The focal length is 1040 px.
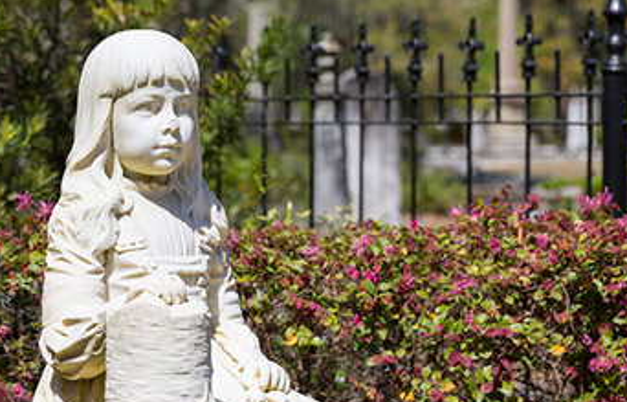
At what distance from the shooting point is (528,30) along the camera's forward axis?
16.8ft

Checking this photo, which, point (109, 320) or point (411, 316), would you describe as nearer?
point (109, 320)

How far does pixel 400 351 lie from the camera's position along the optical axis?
3731 mm

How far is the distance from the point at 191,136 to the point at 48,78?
290cm

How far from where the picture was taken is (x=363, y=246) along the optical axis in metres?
3.82

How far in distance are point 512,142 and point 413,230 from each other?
2327 cm

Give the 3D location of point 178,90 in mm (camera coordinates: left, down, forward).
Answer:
(367, -300, 2829)

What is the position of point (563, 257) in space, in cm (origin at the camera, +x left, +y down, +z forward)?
(-88, 20, 365)

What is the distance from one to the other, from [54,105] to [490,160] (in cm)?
2008

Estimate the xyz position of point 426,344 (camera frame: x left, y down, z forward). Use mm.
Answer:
(-405, 512, 3743)

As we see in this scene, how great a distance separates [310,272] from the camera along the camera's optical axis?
3865mm

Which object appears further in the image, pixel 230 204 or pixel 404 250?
pixel 230 204

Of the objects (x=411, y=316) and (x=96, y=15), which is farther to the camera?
(x=96, y=15)

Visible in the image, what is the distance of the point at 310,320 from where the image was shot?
3.87 m

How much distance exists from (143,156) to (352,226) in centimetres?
149

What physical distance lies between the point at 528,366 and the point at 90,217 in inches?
72.1

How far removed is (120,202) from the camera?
9.35 feet

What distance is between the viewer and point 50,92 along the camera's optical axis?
556 cm

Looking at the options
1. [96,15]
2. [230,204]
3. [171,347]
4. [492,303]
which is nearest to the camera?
[171,347]

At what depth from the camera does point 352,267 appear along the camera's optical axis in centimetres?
378

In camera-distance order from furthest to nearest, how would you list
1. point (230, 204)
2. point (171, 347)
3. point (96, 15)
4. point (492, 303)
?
point (230, 204)
point (96, 15)
point (492, 303)
point (171, 347)

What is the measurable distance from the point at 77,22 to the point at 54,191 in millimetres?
993

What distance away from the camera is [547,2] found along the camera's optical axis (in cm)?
3502
